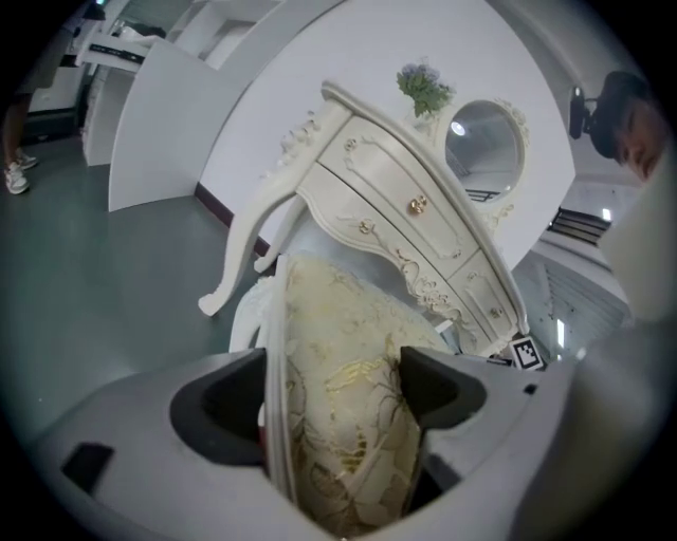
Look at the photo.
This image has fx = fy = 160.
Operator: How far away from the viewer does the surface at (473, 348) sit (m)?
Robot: 0.425 metres
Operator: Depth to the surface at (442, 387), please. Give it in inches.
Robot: 2.4 inches
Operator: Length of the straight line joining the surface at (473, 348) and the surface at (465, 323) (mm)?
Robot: 142 millimetres
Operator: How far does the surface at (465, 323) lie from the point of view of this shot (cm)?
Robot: 39.3 centimetres
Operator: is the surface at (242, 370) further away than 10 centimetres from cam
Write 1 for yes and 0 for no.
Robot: 0
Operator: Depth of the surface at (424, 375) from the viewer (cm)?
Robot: 7.5 centimetres
